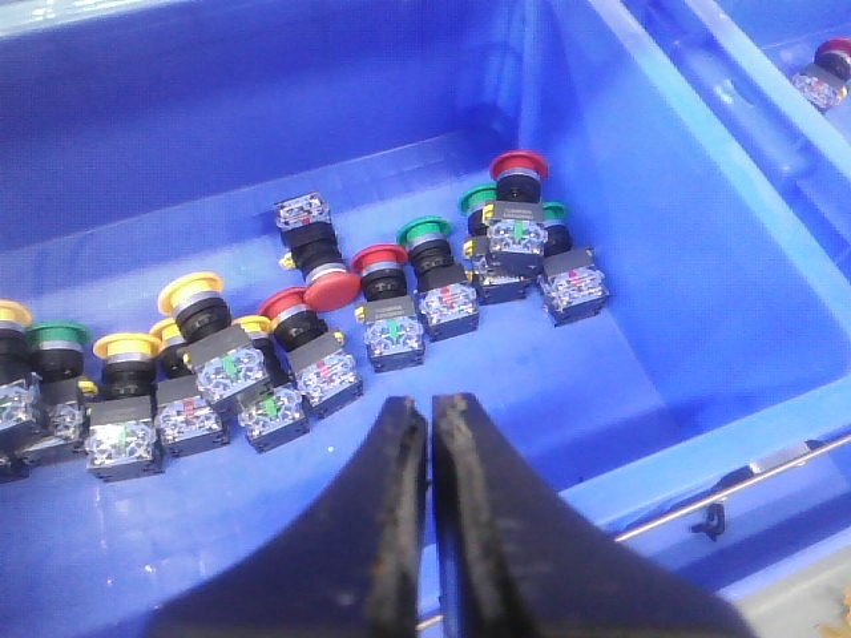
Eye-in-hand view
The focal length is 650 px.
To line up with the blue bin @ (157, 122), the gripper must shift left.
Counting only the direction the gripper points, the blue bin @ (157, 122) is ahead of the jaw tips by 31.6 cm.
